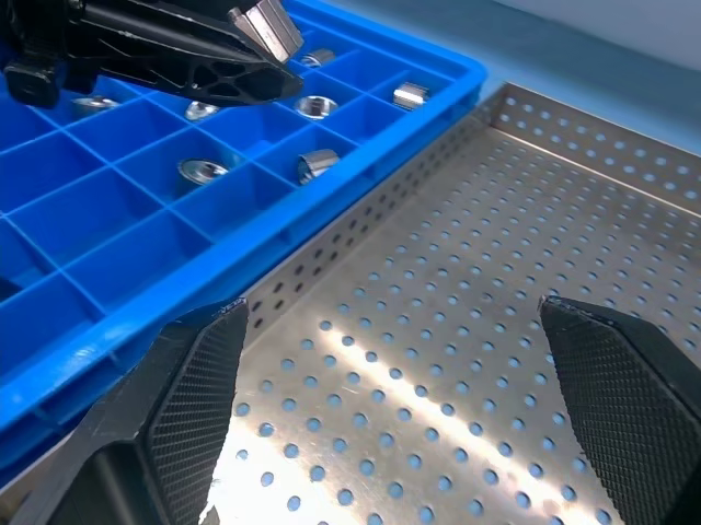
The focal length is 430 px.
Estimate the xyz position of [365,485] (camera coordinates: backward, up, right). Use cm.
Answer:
(-19.3, -10.1, 1.0)

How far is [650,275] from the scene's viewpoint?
295 millimetres

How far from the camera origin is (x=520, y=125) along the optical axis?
372 millimetres

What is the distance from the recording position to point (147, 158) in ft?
0.88

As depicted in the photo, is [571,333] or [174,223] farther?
[174,223]

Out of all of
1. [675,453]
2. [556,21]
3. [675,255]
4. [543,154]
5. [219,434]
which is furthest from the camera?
[556,21]

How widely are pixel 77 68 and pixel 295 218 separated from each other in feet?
0.36

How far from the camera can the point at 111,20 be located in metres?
0.12

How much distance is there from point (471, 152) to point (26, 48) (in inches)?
12.42

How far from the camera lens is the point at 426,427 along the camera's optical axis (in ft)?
0.70

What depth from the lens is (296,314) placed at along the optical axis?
9.74 inches

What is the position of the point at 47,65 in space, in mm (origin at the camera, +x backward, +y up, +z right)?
(-126, 59, -88)

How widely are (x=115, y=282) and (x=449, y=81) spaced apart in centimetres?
28.1

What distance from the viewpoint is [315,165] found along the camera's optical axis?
27.7 centimetres

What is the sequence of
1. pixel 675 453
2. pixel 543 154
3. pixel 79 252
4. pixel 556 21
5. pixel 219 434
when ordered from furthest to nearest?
pixel 556 21 → pixel 543 154 → pixel 79 252 → pixel 219 434 → pixel 675 453

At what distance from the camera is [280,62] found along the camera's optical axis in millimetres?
150

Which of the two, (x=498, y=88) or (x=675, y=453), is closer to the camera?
(x=675, y=453)

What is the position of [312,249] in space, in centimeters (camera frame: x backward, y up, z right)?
(-23.5, 0.7, -1.7)

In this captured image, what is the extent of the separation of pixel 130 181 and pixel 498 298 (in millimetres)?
232

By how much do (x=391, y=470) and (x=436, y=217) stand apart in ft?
0.59

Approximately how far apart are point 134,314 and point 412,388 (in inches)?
5.47

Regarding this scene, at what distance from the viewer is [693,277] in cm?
29.8
